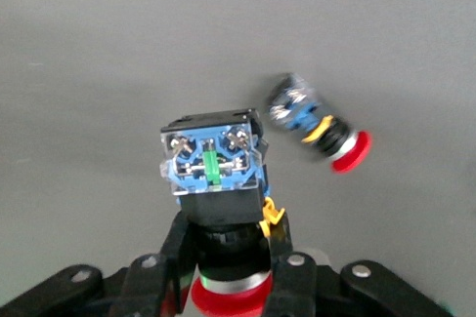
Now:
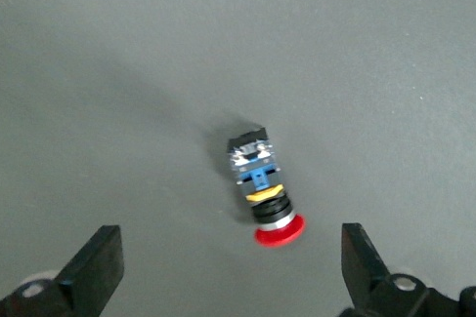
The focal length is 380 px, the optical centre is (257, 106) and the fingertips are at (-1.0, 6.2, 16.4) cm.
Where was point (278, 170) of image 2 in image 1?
[319, 105]
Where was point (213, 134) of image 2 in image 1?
[248, 100]
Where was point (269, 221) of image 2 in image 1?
[335, 151]
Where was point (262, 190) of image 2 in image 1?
[314, 128]
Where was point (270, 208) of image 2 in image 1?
[330, 139]
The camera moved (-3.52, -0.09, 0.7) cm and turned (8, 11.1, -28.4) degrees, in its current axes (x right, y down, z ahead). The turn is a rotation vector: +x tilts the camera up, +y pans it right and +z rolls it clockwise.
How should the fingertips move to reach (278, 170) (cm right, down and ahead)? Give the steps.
In image 1: (319, 105)
Lens distortion: small
Without the rotation = (319, 105) rotated by (-8, -11.1, 28.4) degrees = (228, 168)
Disparity in x = 228 - 278 = -50 px
Pixels from centre = 228 - 257 = -29 px
Depth = (focal length × move right - pixels from centre × move ahead) / disparity = (380 × (-3.52) - (-29) × 0.7) / (-50) = (-1337.6 - (-20.3)) / (-50) = -1317.3 / (-50) = 26.3 cm
Right of the camera = (x - centre x) × depth / focal length = (278 - 257) × 26.3 / 380 = 1.5 cm
Down from the camera = (y - centre y) × depth / focal length = (170 - 106) × 26.3 / 380 = 4.4 cm
From the fingertips = (right, down, depth) - fingertips = (1.5, 4.4, 26.3) - (-1.0, 6.2, 16.4) = (2.5, -1.8, 9.9) cm
Between the fingers? no
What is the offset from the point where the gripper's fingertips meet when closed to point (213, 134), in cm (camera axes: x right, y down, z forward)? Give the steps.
In image 1: (248, 100)
Lens distortion: small
Without the rotation = (248, 100) rotated by (-8, -11.1, 28.4) degrees = (167, 130)
Disparity in x = 167 - 213 = -46 px
Pixels from centre = 167 - 257 = -90 px
Depth = (focal length × move right - pixels from centre × move ahead) / disparity = (380 × (-3.52) - (-90) × 0.7) / (-46) = (-1337.6 - (-63)) / (-46) = -1274.6 / (-46) = 27.7 cm
Right of the camera = (x - centre x) × depth / focal length = (213 - 257) × 27.7 / 380 = -3.2 cm
Down from the camera = (y - centre y) × depth / focal length = (134 - 106) × 27.7 / 380 = 2.0 cm
From the fingertips = (right, down, depth) - fingertips = (-3.2, 2.0, 27.7) - (-1.0, 6.2, 16.4) = (-2.2, -4.2, 11.3) cm
Between the fingers? no
